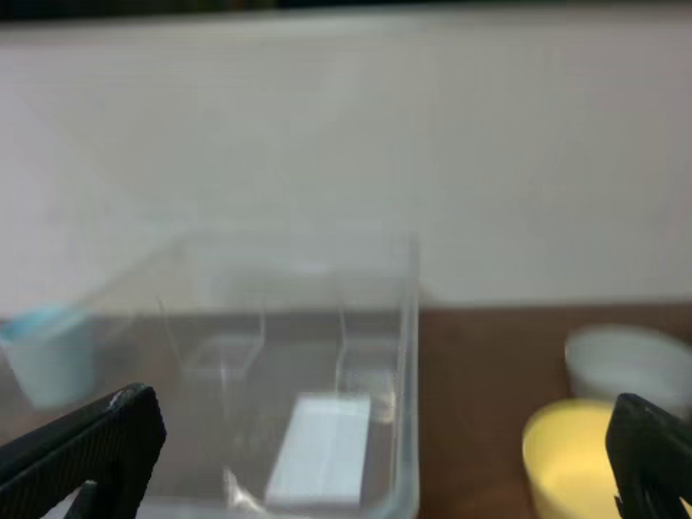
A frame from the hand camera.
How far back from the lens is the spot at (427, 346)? 54.5 cm
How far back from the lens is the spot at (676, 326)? 54.0 cm
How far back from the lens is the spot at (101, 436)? 8.4 cm
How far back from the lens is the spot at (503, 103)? 54.6 cm
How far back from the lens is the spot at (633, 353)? 45.7 cm
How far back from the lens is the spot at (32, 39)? 55.7 cm
